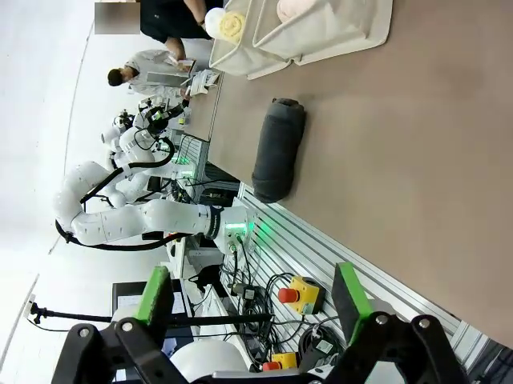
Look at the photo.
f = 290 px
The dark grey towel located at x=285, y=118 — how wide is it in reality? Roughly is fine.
76 mm
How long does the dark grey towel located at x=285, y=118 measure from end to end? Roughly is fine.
210 mm
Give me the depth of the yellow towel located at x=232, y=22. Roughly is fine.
585 mm
